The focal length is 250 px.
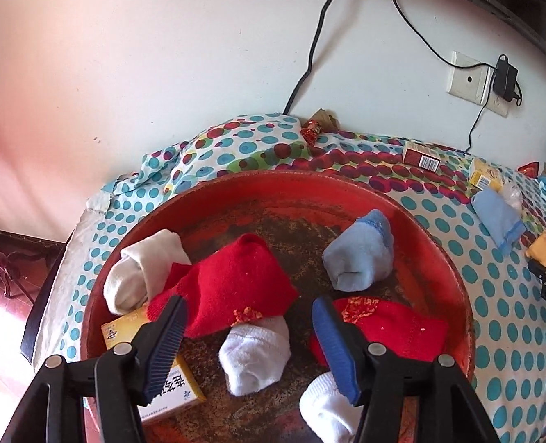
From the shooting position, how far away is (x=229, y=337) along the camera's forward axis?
6.25 inches

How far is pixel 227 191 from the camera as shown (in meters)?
0.272

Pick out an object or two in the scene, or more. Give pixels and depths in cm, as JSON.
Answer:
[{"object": "red sock", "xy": [231, 286], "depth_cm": 16.0}, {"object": "red basin", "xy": [454, 276], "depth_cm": 17.9}]

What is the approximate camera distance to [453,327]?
0.163m

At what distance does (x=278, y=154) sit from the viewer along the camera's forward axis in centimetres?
33.4

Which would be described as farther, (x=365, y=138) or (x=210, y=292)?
(x=365, y=138)

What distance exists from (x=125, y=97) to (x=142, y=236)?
0.364m

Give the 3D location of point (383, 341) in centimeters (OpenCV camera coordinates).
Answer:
(7.6, 7.9, 14.3)

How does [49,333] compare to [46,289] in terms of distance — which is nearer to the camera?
[49,333]

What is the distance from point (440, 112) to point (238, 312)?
0.478 meters

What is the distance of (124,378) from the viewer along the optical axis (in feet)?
0.177

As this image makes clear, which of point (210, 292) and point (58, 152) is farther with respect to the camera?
point (58, 152)

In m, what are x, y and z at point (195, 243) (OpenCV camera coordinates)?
(-0.080, 0.023, 0.252)

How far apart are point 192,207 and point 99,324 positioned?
152 mm

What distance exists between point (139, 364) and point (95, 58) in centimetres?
54.9

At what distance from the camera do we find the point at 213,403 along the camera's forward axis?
0.148 m

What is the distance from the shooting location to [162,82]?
1.250 feet

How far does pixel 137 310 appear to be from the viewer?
0.167m
